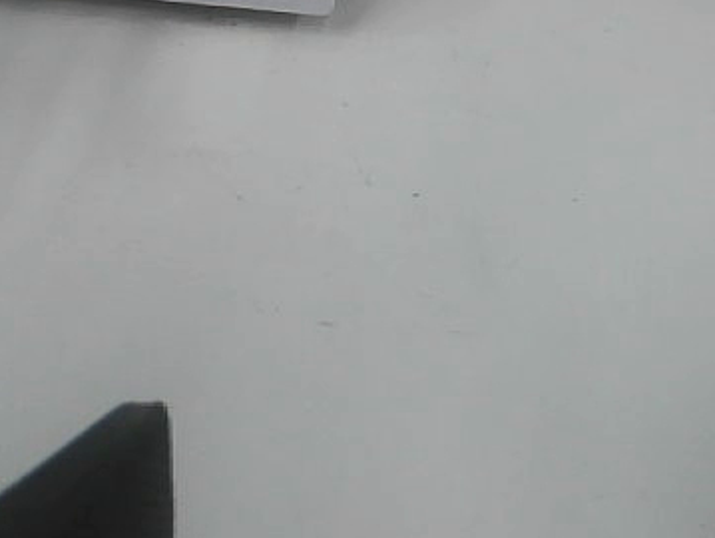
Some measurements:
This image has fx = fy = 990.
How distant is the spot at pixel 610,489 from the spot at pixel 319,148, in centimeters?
~21.2 centimetres
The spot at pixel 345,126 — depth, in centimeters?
~49.4 centimetres
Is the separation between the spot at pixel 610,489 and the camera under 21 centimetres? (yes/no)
No
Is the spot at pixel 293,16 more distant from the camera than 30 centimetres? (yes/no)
Yes
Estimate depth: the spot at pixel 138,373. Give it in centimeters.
~41.6 centimetres
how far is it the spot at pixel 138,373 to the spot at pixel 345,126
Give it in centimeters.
~15.9 centimetres
